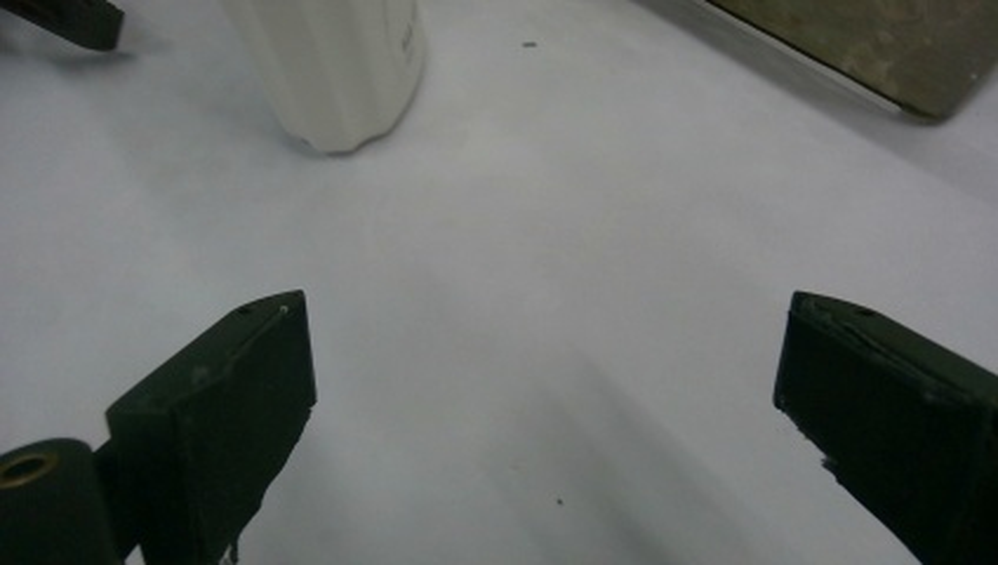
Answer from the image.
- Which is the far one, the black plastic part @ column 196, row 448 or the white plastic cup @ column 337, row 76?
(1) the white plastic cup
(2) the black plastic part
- 1
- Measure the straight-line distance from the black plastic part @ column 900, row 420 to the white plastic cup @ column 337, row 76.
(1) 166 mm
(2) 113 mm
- 1
